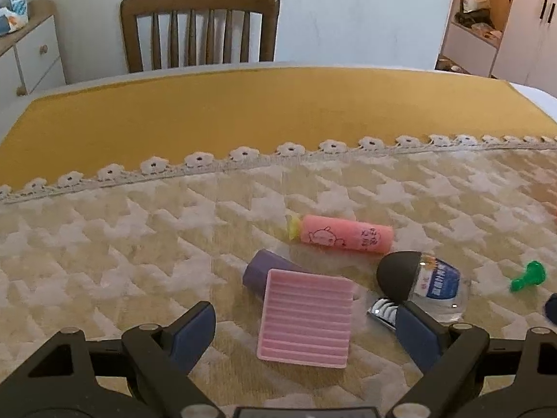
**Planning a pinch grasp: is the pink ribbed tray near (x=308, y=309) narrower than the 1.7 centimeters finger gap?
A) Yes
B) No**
B

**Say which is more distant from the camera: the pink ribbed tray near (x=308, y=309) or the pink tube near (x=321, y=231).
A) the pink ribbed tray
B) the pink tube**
B

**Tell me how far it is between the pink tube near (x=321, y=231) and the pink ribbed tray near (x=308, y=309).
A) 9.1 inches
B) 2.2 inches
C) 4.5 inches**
B

